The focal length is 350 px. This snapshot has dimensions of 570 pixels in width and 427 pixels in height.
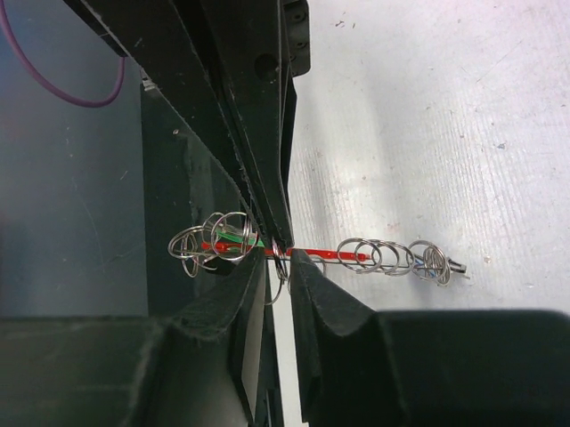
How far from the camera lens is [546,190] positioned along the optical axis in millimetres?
268

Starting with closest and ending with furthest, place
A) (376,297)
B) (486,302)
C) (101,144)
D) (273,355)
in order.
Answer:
1. (486,302)
2. (376,297)
3. (273,355)
4. (101,144)

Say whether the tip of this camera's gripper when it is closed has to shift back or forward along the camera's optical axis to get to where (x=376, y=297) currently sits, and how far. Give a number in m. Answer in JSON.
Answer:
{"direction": "forward", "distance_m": 0.158}

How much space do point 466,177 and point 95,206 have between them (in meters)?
0.439

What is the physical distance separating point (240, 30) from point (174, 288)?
0.343 m

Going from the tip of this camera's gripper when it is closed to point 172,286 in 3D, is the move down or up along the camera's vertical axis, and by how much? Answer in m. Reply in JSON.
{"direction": "down", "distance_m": 0.065}

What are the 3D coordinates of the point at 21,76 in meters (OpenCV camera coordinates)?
(-0.437, -0.226, 0.579)

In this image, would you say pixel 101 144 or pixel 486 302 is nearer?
pixel 486 302

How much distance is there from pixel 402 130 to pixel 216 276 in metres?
0.234

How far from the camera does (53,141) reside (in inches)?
20.47

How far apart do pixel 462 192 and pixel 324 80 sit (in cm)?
17.4

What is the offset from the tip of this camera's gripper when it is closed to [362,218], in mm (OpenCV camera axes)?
(76, -13, 173)

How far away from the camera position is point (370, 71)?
340mm

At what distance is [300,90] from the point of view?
369 mm

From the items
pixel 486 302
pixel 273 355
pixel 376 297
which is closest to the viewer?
pixel 486 302

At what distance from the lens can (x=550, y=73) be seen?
0.279m

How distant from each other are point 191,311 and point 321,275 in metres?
0.044

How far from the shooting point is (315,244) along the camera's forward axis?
337 millimetres

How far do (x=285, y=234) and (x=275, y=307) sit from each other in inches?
8.44

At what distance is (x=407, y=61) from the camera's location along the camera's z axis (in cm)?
32.7

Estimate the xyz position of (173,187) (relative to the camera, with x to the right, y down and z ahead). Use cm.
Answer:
(-13.0, -3.0, 41.5)

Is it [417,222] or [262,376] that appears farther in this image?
[262,376]

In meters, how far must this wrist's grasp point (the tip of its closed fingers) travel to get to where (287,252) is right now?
0.008

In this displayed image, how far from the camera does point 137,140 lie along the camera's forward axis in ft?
1.476

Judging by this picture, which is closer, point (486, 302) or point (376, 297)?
point (486, 302)

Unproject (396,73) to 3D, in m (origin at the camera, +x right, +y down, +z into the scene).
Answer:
(0.107, -0.131, 0.330)

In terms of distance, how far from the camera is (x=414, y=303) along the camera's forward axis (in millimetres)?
295
